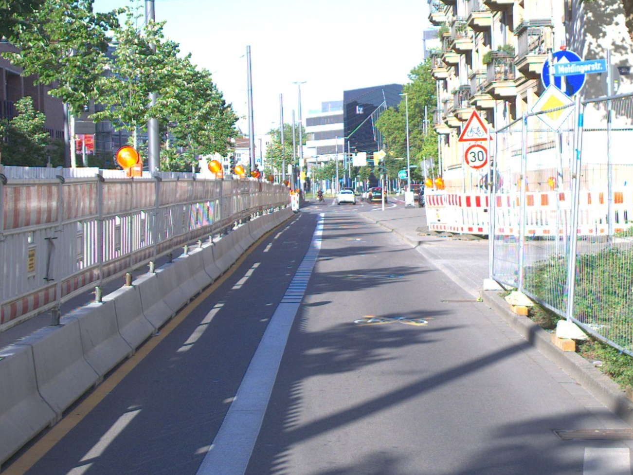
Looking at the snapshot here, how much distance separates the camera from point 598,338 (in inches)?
548

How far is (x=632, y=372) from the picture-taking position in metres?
11.9

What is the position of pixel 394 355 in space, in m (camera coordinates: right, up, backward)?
(0.69, -1.04, -14.88)

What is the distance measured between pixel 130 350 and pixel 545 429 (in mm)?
4673

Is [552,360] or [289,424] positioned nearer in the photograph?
[289,424]

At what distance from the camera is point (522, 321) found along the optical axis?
1787 centimetres

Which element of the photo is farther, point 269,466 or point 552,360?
point 552,360

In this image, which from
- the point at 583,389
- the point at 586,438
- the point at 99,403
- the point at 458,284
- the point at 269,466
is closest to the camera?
the point at 269,466

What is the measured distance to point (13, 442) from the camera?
9158 millimetres

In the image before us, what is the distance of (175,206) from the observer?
1873 cm

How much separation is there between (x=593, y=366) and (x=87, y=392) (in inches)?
156

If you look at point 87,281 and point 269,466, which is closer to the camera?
point 269,466

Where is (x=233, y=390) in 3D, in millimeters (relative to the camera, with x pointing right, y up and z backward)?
(-616, -1133, -12445)

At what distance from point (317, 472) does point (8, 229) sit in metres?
2.26

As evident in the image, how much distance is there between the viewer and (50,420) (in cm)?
1014

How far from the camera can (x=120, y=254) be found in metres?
14.6

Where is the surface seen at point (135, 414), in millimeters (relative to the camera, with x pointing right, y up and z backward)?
(-1211, -1171, -11150)

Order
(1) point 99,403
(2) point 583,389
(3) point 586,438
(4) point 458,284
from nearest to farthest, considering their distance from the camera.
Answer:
(3) point 586,438 < (1) point 99,403 < (2) point 583,389 < (4) point 458,284

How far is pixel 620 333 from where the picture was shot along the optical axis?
13591mm

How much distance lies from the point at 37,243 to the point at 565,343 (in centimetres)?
559

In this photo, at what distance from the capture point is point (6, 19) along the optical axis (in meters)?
22.4

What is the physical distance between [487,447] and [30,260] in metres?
3.01

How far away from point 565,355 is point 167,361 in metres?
3.41
